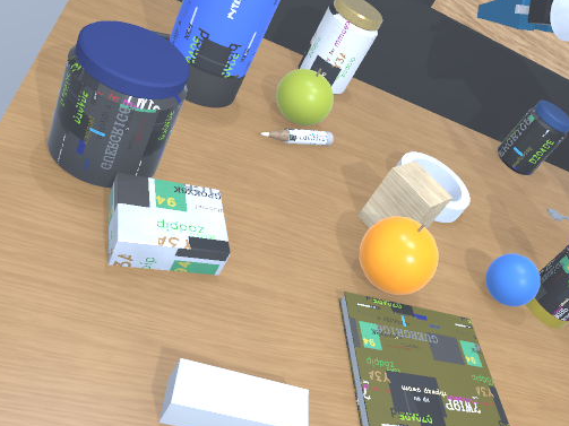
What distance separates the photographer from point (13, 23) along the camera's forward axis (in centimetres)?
30.5

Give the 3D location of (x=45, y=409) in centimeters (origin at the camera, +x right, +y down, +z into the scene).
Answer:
(-13.3, 11.1, 33.5)

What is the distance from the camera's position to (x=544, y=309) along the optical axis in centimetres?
59.3

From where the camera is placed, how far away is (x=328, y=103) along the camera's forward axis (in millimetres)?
642

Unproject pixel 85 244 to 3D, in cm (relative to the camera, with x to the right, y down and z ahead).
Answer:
(-14.3, 2.3, 42.4)

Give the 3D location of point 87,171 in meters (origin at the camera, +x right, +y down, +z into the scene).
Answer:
(-0.151, -0.033, 0.451)

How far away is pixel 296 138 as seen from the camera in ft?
2.06

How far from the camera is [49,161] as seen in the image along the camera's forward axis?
467 mm

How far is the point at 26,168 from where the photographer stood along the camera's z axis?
1.482 ft

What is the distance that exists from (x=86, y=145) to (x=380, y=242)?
0.823 feet

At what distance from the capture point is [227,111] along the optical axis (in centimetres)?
62.7

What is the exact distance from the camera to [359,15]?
26.89 inches

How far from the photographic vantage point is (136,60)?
1.376ft
